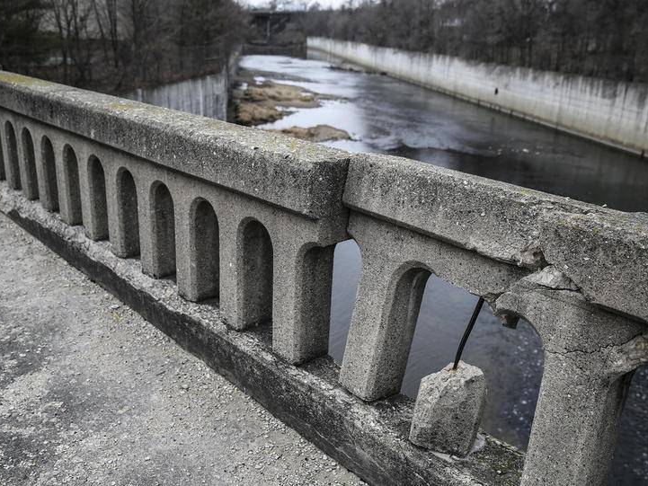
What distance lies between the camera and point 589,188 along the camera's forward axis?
19.8 meters

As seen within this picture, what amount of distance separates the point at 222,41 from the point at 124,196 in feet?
112

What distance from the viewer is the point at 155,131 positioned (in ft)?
14.3

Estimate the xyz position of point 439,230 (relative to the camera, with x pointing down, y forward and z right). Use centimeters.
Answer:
(-6, 283, 54)

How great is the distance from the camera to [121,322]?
4978mm

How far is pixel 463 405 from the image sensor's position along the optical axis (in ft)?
9.79

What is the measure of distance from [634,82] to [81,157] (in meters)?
27.1

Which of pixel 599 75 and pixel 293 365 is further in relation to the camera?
pixel 599 75

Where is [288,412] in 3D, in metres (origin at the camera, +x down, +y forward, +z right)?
(1.05, 3.77, -0.22)

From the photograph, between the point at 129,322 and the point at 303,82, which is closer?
the point at 129,322

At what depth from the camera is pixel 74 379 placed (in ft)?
13.9

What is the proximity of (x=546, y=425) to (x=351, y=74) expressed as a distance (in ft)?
216

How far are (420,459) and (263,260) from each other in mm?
1734

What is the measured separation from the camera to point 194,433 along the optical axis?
3.72 m

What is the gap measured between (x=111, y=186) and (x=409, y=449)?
11.2ft

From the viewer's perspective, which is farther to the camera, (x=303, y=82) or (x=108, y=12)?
(x=303, y=82)

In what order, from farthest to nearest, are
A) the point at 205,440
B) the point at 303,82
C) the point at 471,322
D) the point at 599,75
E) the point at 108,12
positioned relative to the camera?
the point at 303,82 → the point at 599,75 → the point at 108,12 → the point at 205,440 → the point at 471,322

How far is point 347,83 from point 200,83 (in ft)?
91.4

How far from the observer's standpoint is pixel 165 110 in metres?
5.03

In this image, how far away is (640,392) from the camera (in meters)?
8.57

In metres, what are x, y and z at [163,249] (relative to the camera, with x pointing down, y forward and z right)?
(0.05, 4.93, -1.29)

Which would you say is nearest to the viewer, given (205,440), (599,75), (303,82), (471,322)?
(471,322)

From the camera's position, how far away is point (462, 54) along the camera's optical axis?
46451 millimetres
